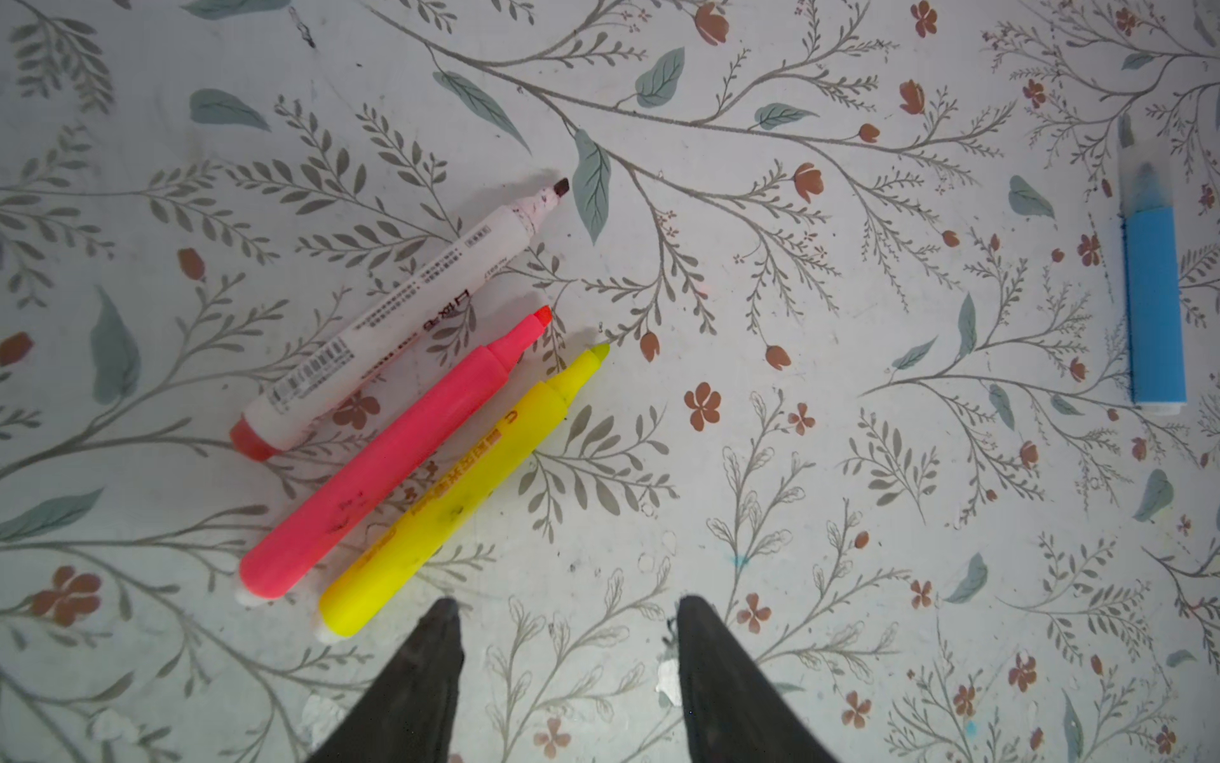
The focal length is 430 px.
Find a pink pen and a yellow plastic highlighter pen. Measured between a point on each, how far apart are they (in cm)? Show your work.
Pink pen: at (277, 563), depth ≈ 12.4 cm
Yellow plastic highlighter pen: at (358, 594), depth ≈ 12.8 cm
Difference in the image plane ≈ 2.4 cm
Depth difference = 12.8 − 12.4 = 0.4 cm
Straight-line distance = √(difference in the image plane² + depth difference²) = √(2.4² + 0.4²) = 2.4 cm
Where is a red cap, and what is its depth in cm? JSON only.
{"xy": [248, 443], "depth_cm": 12.3}
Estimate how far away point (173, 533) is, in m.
0.130
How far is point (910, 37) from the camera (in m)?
0.204
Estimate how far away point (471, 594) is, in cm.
14.8
